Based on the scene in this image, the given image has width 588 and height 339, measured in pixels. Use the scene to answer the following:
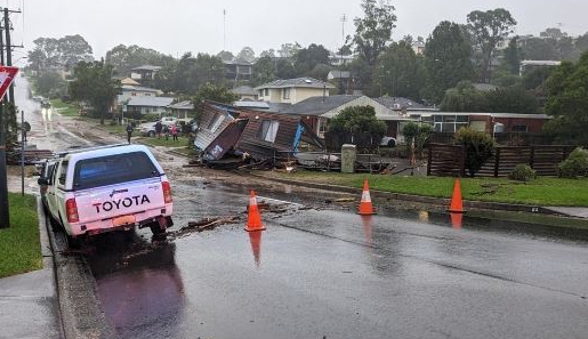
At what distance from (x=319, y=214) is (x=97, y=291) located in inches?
283

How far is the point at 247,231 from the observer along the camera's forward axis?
38.3 feet

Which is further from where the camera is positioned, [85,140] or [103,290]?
[85,140]

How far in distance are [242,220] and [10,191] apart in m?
10.5

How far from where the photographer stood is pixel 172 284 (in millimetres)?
7812

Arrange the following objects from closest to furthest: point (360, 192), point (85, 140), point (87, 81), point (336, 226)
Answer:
point (336, 226) < point (360, 192) < point (85, 140) < point (87, 81)

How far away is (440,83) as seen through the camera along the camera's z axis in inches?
2935

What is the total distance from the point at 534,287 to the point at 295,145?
66.4 feet

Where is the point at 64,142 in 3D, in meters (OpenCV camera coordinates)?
(-17.37, -2.08, 44.04)

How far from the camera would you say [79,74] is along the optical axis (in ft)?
243

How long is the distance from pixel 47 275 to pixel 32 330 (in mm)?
2297

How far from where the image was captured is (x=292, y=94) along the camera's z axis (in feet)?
237

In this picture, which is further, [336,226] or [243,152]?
[243,152]

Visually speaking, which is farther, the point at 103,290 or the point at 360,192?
the point at 360,192

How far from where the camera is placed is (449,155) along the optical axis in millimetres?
21371

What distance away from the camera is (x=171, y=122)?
188 ft

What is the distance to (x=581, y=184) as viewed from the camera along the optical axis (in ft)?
62.7

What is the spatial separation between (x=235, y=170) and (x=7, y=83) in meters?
16.9

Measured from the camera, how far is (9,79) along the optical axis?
1014 centimetres

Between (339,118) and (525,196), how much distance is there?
24517 millimetres

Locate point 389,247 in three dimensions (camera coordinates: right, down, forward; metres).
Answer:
(1.64, 1.33, 9.96)

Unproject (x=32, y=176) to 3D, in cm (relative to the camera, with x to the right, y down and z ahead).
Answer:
(-1125, 29, 2507)

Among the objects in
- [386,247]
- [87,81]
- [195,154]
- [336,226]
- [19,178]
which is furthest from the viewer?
[87,81]
